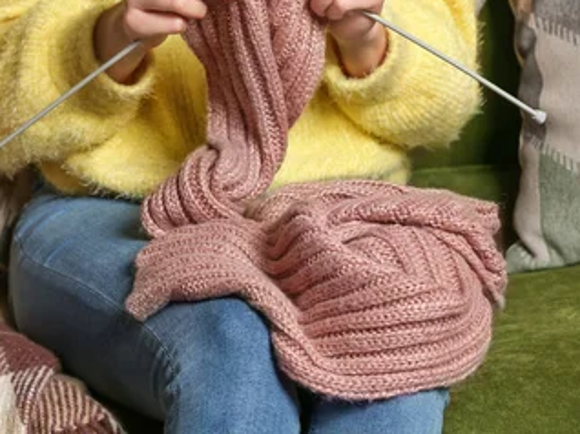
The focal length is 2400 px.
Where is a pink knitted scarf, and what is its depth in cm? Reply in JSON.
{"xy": [314, 237], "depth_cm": 209.9}
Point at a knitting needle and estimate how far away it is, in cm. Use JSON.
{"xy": [422, 44], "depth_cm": 212.9}
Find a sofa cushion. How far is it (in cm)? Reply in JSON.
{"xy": [566, 42], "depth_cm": 260.7}
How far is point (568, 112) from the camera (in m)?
2.577
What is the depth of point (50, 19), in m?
2.363
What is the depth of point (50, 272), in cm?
233.3
